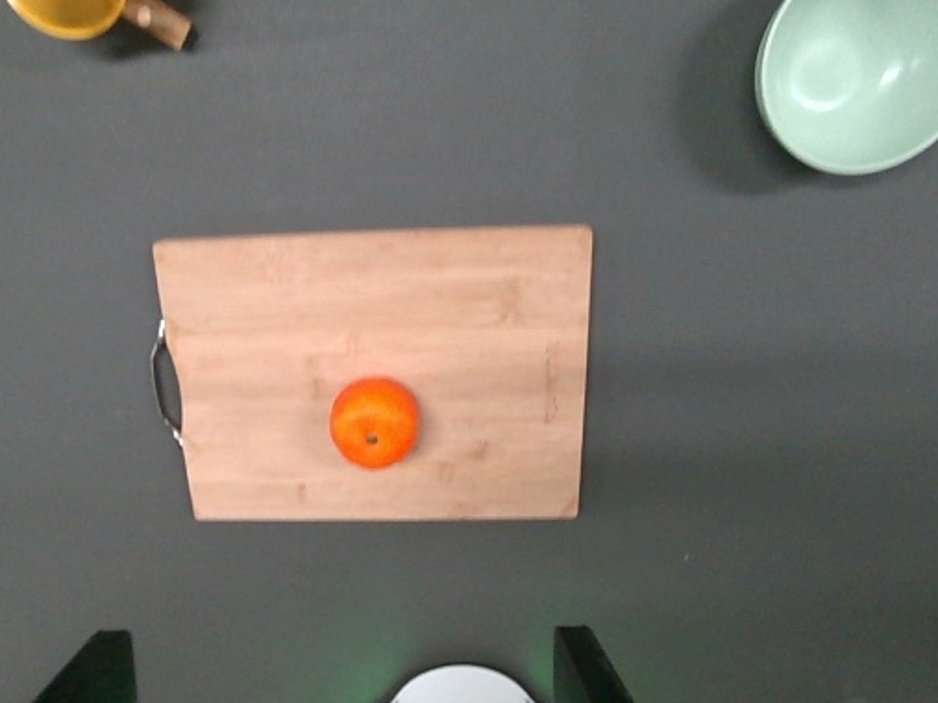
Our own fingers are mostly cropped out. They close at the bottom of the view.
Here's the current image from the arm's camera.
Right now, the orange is 362mm from the gripper tips.
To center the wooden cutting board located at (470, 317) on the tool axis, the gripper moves 69mm to the right and 94mm up.
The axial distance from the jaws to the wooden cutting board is 393mm.
